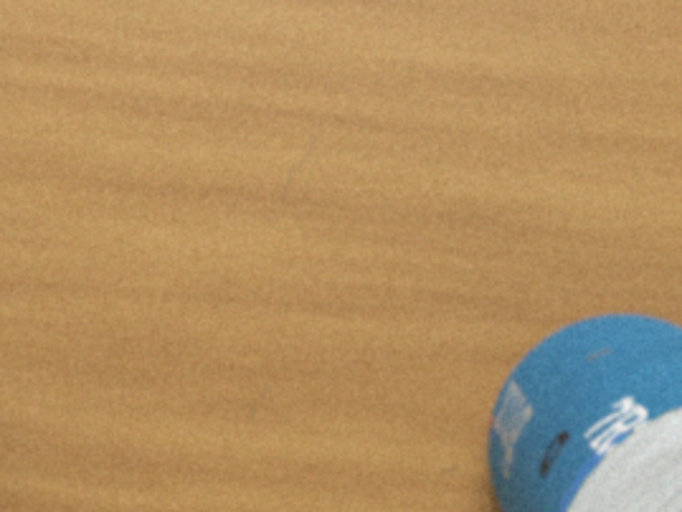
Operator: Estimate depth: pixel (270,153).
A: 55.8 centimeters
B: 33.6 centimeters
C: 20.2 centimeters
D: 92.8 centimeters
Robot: B
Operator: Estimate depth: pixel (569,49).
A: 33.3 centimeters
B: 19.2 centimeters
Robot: A
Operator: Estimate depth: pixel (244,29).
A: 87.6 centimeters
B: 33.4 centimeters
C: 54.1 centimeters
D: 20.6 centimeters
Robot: B
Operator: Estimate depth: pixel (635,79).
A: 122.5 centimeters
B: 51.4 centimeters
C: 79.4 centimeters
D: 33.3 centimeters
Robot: D
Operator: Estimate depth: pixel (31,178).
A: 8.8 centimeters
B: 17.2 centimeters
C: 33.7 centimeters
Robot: C
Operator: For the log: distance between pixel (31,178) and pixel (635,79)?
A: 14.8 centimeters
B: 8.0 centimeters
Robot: A
